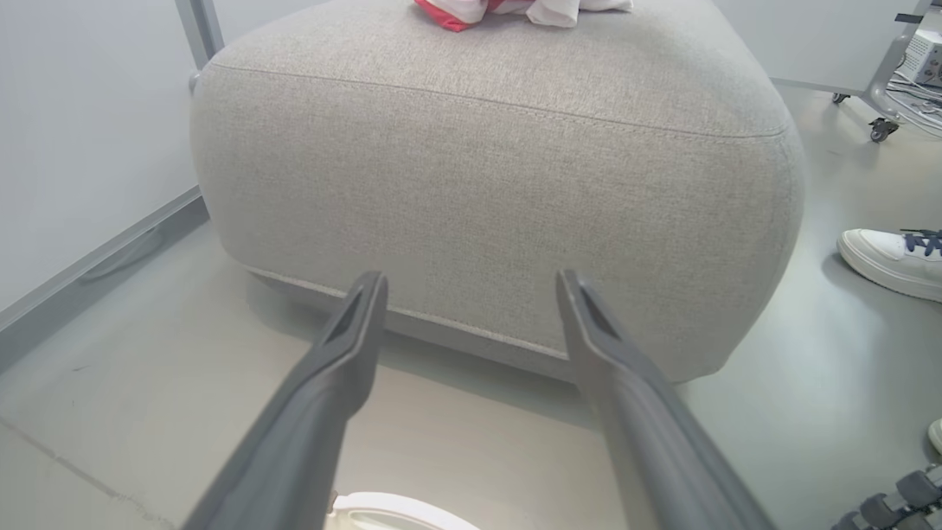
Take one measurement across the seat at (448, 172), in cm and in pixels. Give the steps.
Real size ≈ 49.6 cm
Opposite edges: (196, 172), (803, 172)
Size in pixels = 803 - 196 = 607 px
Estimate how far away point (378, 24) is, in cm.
36.4
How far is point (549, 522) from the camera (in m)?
0.360
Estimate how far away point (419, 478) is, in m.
0.386
